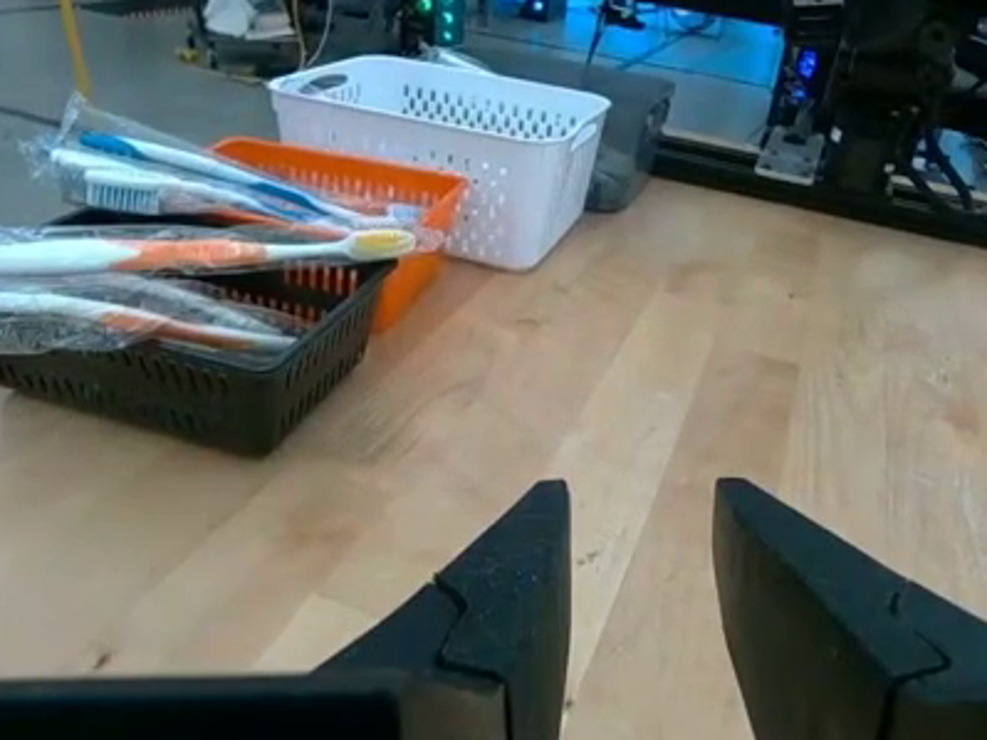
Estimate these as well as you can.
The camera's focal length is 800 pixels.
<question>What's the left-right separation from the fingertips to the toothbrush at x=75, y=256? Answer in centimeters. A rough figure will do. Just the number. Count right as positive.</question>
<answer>-20</answer>
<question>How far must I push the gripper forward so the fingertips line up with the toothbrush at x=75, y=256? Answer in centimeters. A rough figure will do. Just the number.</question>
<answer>21</answer>
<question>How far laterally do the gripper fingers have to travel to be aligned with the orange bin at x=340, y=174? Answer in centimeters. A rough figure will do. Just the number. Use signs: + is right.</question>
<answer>-15</answer>
